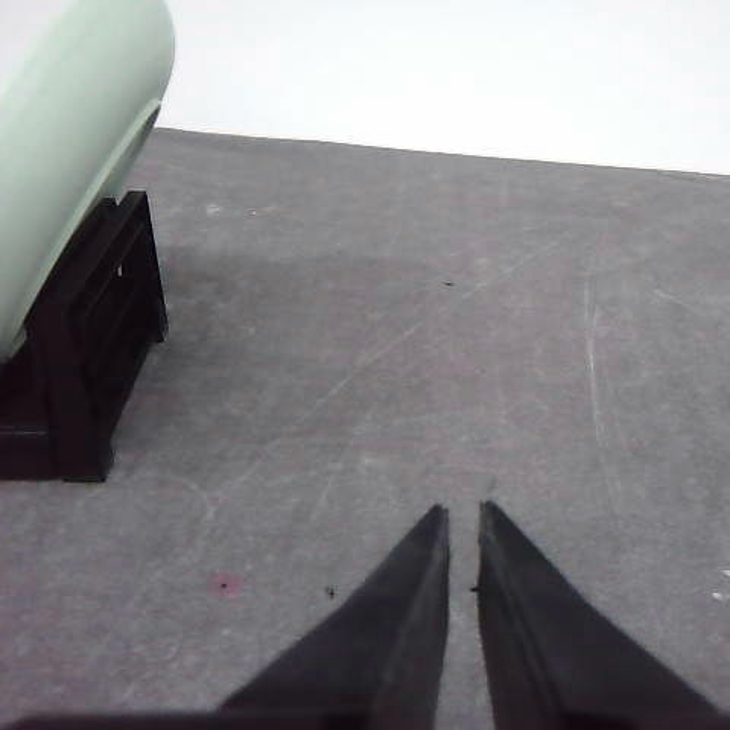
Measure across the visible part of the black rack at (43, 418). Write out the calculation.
Real span: about 13.6 cm
Opposite edges: (19, 479), (139, 192)
Span in pixels = sqrt((139 - 19)^2 + (479 - 192)^2) = 311 px
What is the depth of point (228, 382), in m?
0.341
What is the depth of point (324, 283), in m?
0.436
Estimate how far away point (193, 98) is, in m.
0.651
